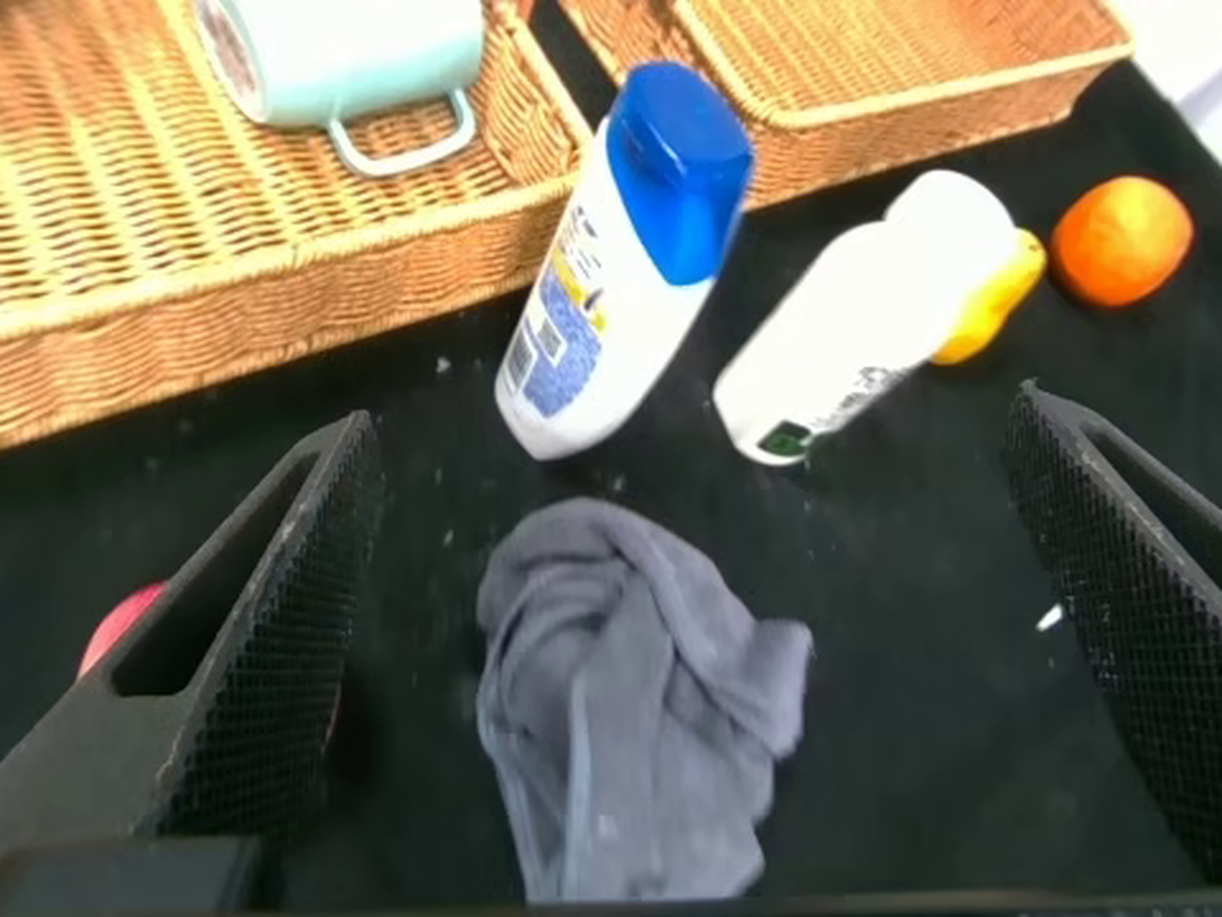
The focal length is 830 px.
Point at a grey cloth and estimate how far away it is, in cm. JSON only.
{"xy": [637, 696], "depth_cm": 24.9}
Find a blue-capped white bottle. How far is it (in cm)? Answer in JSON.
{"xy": [650, 217], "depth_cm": 23.2}
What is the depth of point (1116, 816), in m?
0.371
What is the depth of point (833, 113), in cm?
41.8
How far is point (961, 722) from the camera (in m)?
0.364
